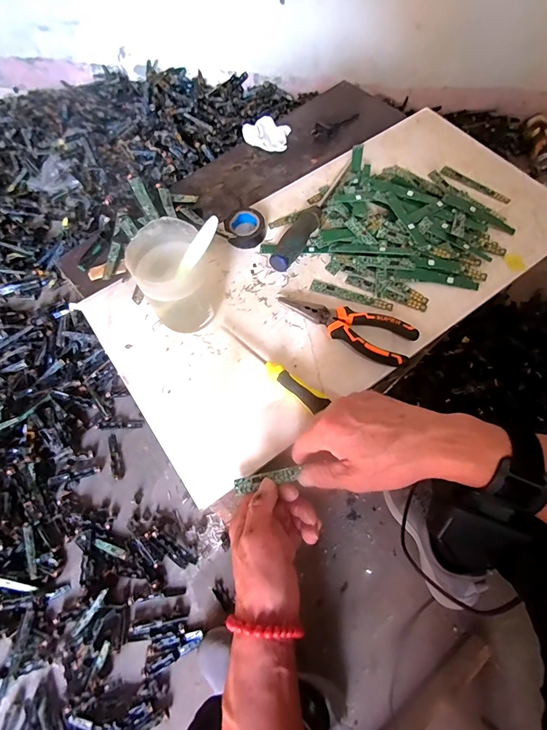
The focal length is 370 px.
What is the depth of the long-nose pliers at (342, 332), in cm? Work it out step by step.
Edges: (278, 297), (409, 362)
Actual span parallel to the image plane ≈ 16.5 cm
Span in the image = √((409 − 278)² + (362 − 297)²) = 146 px
Distance = focal length × actual span / span in the image = 370 × 16.5 / 146 = 41.8 cm
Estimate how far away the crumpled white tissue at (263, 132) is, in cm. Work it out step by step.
Edges: (241, 131), (291, 131)
Actual span parallel to the image plane ≈ 7.7 cm
Span in the image = 291 − 241 = 50 px
Distance = focal length × actual span / span in the image = 370 × 7.7 / 50 = 57.0 cm
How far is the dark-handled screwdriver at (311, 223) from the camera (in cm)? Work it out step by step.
Edges: (261, 250), (350, 163)
Actual span parallel to the image plane ≈ 16.2 cm
Span in the image = √((350 − 261)² + (250 − 163)²) = 124 px
Distance = focal length × actual span / span in the image = 370 × 16.2 / 124 = 48.3 cm
